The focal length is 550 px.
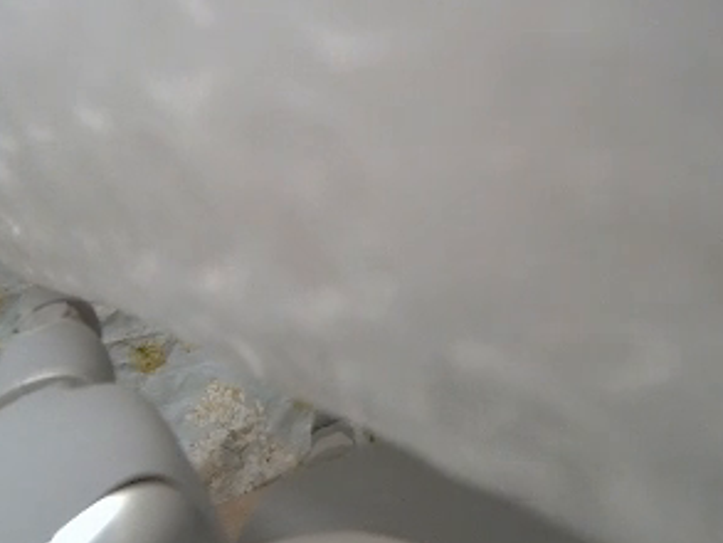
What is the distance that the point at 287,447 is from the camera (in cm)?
57.6

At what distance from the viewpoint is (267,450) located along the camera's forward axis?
56.2cm

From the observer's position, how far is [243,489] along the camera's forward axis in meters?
0.54

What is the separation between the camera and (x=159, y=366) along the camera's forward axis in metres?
0.52

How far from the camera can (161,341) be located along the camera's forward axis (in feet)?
1.72
